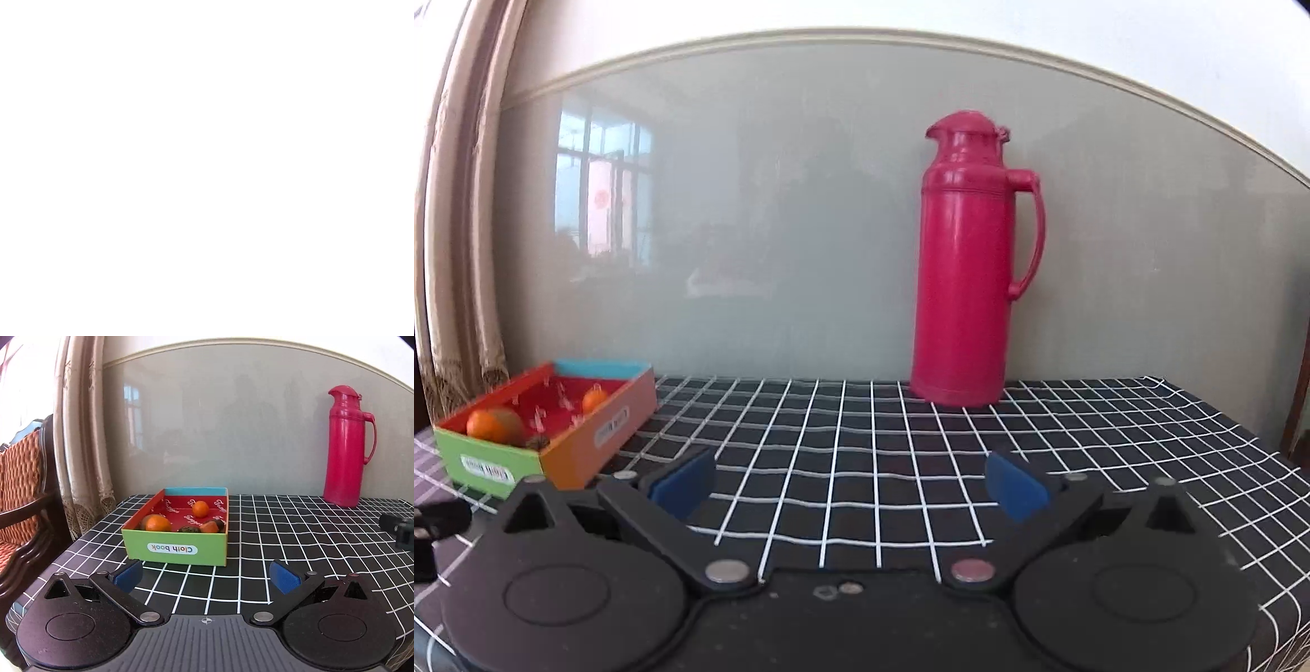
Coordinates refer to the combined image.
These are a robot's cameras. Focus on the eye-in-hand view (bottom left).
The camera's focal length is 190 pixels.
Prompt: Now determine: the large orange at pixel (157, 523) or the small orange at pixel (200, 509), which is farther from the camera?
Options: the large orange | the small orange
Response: the small orange

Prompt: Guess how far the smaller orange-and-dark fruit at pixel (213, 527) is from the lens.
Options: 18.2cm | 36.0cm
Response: 36.0cm

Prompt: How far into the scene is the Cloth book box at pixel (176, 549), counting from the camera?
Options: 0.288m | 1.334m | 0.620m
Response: 0.288m

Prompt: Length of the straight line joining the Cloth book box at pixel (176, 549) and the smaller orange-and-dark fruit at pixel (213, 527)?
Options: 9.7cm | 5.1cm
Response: 9.7cm

